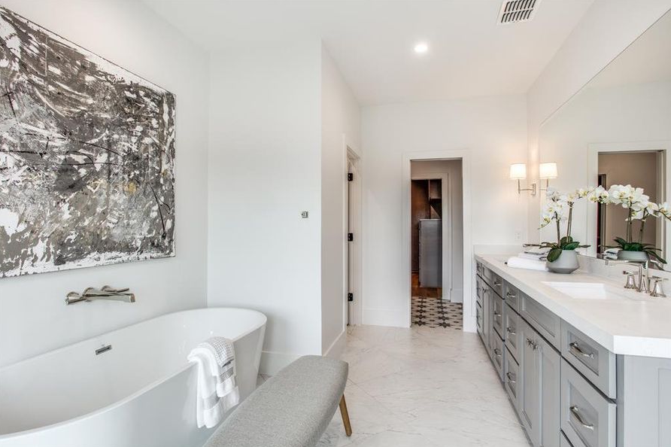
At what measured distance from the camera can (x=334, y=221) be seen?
9.61 ft

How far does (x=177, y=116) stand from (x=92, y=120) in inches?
27.4

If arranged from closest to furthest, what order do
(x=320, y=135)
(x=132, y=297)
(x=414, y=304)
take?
(x=132, y=297)
(x=320, y=135)
(x=414, y=304)

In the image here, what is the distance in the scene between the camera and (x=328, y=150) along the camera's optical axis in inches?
108

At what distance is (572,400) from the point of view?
124 centimetres

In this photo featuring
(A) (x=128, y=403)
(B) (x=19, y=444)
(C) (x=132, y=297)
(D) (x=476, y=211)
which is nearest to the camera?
(B) (x=19, y=444)

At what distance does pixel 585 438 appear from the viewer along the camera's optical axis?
112 cm

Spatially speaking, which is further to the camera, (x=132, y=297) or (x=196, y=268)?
(x=196, y=268)

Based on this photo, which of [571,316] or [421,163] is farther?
[421,163]

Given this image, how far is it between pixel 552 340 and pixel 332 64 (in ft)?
8.54

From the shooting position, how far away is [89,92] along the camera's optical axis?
1.82 meters

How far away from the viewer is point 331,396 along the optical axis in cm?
151

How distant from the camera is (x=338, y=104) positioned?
3067 millimetres

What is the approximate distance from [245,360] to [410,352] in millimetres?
1766

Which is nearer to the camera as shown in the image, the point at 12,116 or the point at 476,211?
the point at 12,116

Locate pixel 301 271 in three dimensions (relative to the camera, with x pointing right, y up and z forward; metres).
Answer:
(-0.27, -0.39, 2.61)

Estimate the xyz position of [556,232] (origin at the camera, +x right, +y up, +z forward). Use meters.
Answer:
(1.91, -0.08, 2.80)

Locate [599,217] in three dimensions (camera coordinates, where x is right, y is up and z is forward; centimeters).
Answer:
(168, 4, 206)

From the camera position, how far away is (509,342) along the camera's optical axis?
211cm

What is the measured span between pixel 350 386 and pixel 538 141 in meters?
2.93

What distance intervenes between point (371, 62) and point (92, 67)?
6.95 ft

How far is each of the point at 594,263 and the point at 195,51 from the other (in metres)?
3.39

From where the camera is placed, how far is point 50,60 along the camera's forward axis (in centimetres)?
163
